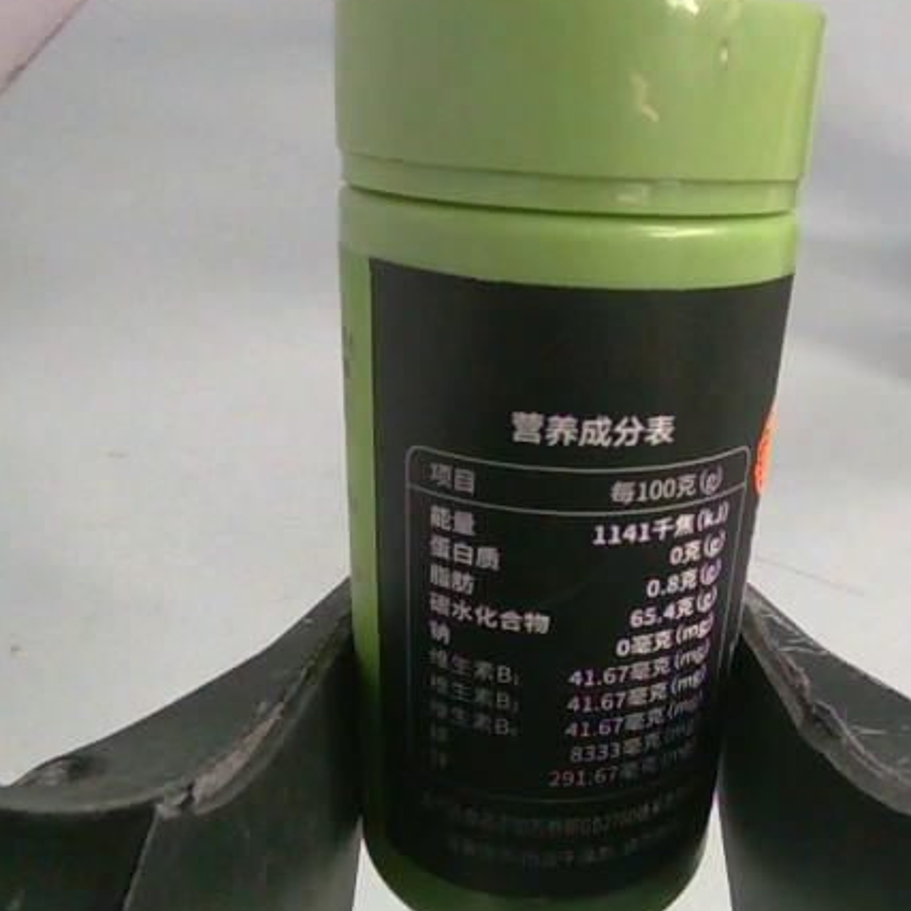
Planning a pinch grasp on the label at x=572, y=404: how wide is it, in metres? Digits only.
0.040
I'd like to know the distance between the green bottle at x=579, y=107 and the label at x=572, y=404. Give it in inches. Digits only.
1.0
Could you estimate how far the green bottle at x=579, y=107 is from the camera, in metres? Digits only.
0.076
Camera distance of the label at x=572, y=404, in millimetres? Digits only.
85
